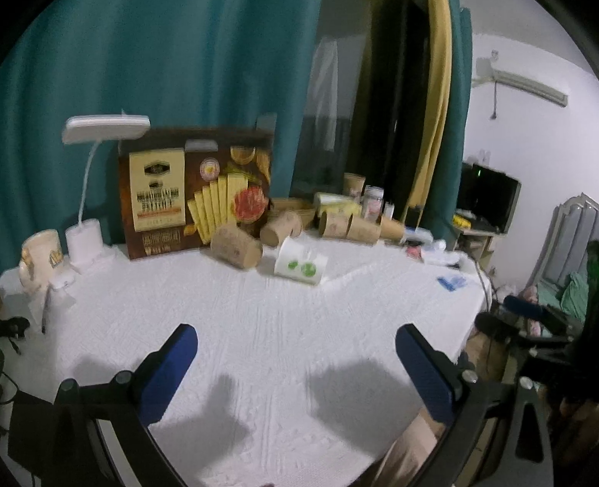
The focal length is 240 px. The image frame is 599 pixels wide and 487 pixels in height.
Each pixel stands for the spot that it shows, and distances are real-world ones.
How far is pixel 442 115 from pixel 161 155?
46.90 inches

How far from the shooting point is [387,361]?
0.273 m

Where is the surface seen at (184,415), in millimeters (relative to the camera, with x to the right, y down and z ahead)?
(-115, 169, 167)

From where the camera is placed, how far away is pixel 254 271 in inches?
17.35

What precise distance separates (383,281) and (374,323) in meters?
0.135

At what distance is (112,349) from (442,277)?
66.4 cm

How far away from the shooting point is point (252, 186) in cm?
50.8

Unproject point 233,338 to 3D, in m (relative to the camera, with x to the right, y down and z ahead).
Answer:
(-0.087, 0.123, 0.283)

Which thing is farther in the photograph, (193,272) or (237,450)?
(193,272)

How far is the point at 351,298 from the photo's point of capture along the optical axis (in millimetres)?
399

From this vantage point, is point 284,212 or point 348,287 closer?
point 348,287

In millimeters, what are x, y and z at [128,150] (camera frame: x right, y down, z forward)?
(-309, -175, 323)

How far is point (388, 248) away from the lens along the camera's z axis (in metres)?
0.617

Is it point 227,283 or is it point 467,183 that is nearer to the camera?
point 227,283

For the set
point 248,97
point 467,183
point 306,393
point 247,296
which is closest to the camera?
point 306,393

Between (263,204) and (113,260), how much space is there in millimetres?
367

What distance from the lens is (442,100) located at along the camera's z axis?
2.743 ft

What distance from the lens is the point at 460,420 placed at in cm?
4.3

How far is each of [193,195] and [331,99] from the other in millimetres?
1325

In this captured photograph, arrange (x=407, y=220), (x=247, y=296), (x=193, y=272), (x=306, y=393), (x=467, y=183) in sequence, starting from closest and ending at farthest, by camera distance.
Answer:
(x=306, y=393)
(x=247, y=296)
(x=193, y=272)
(x=407, y=220)
(x=467, y=183)

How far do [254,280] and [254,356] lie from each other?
0.171 m

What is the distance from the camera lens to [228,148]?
438 millimetres

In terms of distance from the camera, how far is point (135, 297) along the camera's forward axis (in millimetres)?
307
